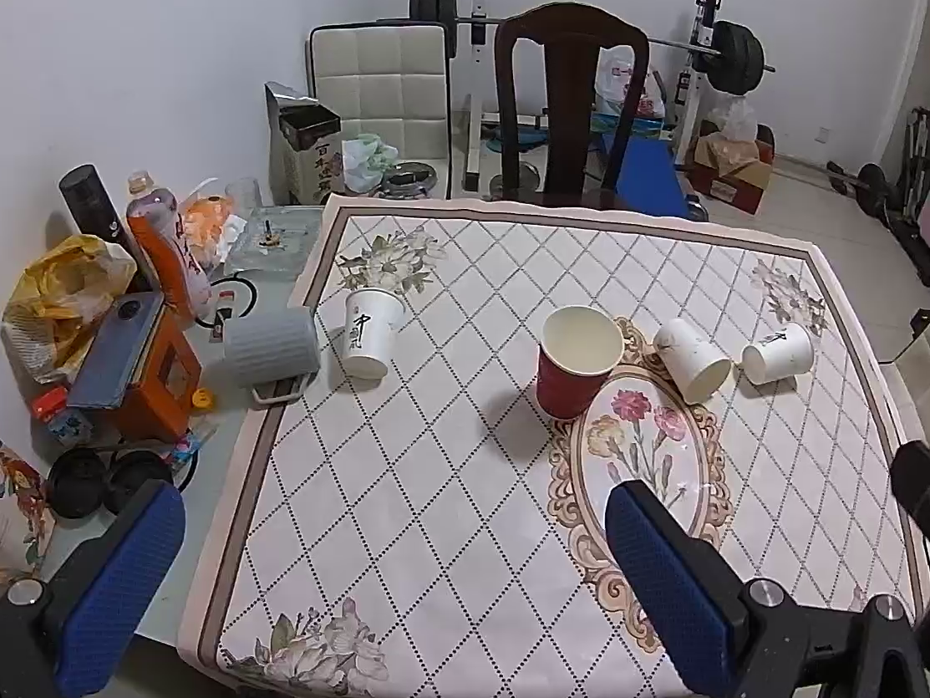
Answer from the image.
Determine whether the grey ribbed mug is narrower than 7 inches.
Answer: Yes
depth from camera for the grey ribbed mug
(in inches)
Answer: 21.9
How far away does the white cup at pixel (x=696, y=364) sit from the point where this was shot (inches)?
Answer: 19.8
